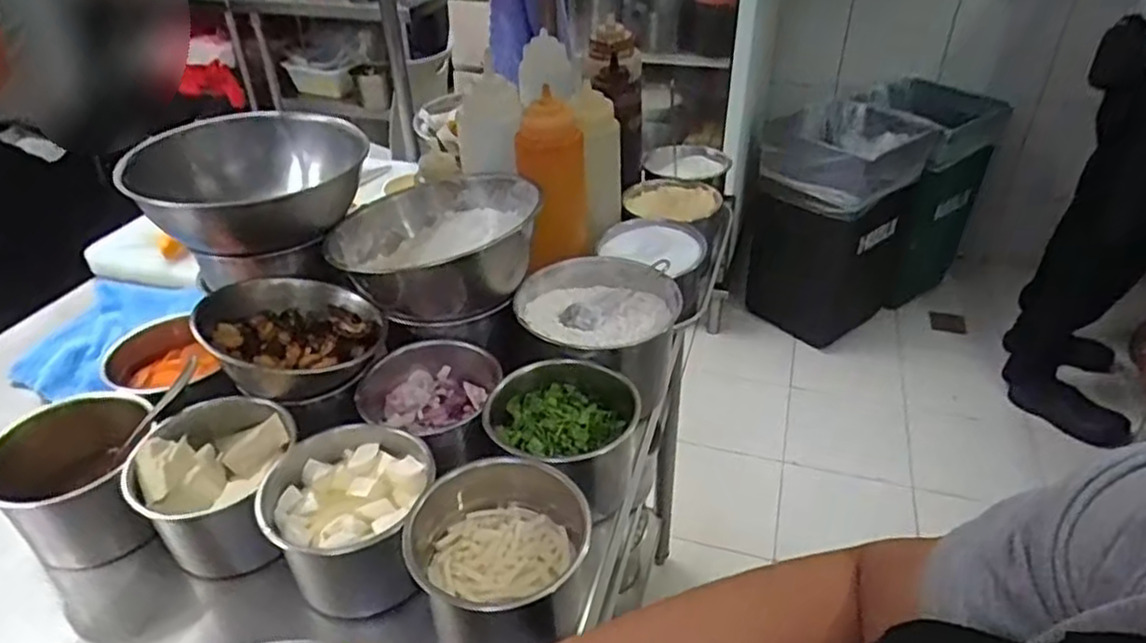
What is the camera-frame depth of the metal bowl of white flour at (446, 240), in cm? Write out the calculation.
Edge pixels: (323, 255), (540, 209)
Actual size across the view ≈ 21.2 cm
Size in pixels = √((540 − 323)² + (255 − 209)²) = 222 px
Focal length ≈ 710 px
Depth = focal length × actual size ÷ size in pixels = 710 × 21.2 ÷ 222 = 67.8 cm
